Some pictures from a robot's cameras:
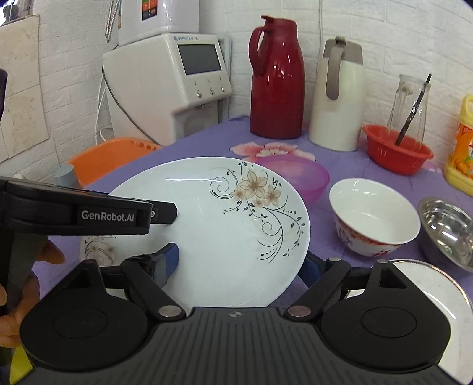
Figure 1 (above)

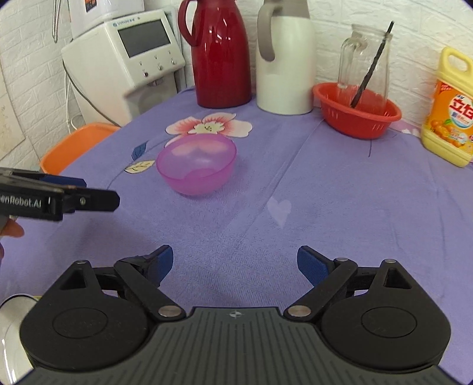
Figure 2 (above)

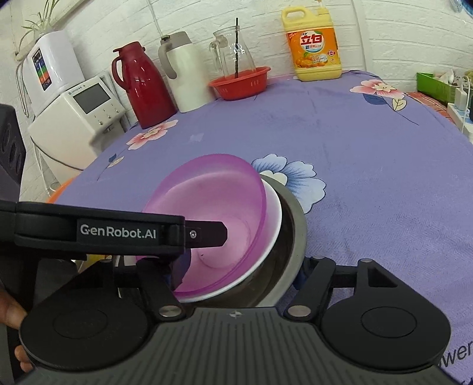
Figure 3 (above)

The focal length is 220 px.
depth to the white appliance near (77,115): 60 cm
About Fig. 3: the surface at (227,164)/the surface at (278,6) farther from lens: the surface at (278,6)
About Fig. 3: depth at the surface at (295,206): 13 cm
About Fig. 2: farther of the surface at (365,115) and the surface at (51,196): the surface at (365,115)
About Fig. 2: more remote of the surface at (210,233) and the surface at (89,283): the surface at (210,233)
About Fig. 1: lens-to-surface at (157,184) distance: 18 cm
